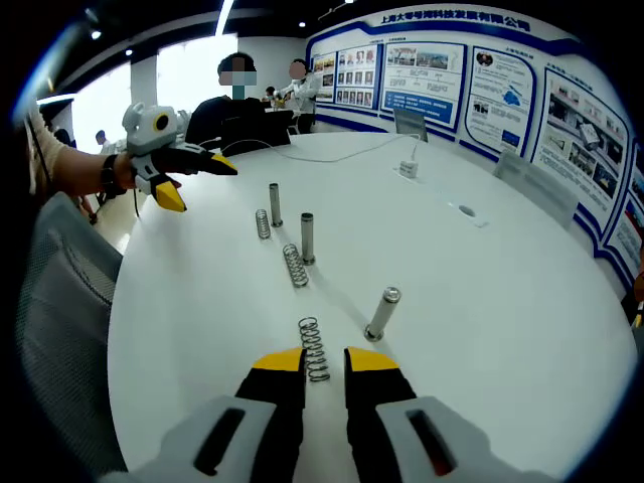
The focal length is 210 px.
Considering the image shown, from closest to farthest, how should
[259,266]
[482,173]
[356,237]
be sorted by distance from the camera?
1. [259,266]
2. [356,237]
3. [482,173]

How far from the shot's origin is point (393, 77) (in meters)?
1.931

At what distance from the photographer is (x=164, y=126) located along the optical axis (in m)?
0.190

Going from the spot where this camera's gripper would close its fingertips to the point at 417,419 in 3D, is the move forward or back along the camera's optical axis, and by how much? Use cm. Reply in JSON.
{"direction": "back", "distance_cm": 7.9}

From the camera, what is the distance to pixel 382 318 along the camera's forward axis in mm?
141

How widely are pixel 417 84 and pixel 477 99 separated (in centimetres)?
78.2

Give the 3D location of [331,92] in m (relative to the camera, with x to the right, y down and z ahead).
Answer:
(0.096, -2.830, 3.080)

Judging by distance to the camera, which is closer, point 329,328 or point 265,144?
point 329,328

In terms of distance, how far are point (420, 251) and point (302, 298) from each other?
160mm

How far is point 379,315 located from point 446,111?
2.408 meters

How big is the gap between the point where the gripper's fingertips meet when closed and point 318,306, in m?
0.062

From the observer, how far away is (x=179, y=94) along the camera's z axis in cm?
246.5

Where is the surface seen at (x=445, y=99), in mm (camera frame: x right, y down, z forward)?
(1237, -1555, 1537)

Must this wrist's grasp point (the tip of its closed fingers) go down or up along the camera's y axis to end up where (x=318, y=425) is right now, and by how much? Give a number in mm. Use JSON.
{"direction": "down", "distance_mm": 58}

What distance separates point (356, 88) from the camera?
8.384 ft

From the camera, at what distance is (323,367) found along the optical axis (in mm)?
141

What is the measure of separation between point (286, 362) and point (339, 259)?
158 millimetres

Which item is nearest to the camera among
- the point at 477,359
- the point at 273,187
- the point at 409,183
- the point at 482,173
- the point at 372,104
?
the point at 477,359

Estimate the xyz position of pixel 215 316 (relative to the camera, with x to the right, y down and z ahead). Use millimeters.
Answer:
(-100, 61, 167)

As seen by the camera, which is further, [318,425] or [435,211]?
[435,211]

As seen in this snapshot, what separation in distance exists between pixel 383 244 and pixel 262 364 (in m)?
0.212

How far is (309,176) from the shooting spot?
41.4 cm

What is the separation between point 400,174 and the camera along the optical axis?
45.5cm

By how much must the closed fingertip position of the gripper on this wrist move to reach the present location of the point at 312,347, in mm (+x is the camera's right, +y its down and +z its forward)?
(-15, 16, 29)

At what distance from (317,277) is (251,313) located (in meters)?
0.075

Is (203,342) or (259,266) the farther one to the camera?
(259,266)

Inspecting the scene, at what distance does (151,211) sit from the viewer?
30.4 cm
